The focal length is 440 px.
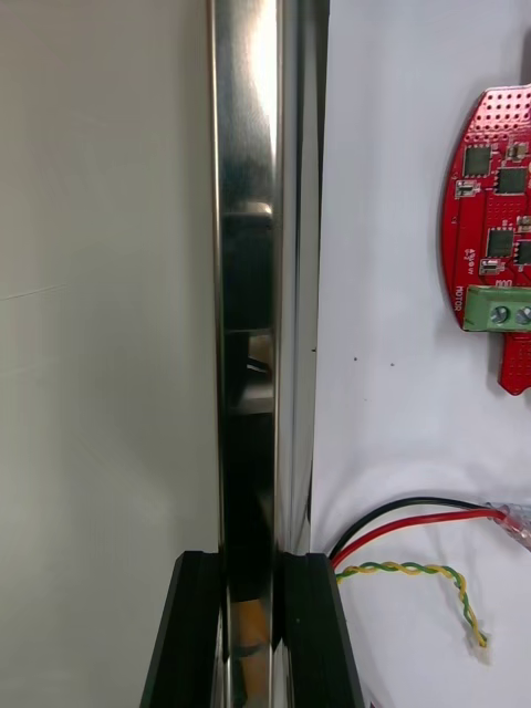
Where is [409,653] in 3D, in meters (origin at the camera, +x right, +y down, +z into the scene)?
(0.048, 0.094, 0.135)

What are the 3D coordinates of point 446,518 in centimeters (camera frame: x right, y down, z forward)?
(5.4, 4.6, 12.2)

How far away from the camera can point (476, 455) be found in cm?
11.9

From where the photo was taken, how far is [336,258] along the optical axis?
0.341ft

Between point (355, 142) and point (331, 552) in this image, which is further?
point (331, 552)

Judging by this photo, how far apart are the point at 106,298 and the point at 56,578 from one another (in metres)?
0.085

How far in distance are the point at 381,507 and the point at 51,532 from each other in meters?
0.093

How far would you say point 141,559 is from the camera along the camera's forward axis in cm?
12.3

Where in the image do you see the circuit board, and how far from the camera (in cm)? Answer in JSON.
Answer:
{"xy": [493, 237], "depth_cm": 9.9}

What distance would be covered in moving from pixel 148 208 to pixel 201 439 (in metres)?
0.058

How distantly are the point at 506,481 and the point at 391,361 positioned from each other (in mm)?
50

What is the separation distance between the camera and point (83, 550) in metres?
0.124

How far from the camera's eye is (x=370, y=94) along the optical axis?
3.75 inches

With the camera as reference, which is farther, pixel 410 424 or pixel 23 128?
pixel 410 424

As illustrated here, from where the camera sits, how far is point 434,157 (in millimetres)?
99

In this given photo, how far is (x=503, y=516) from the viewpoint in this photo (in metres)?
0.122

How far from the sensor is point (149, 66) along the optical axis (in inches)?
3.61
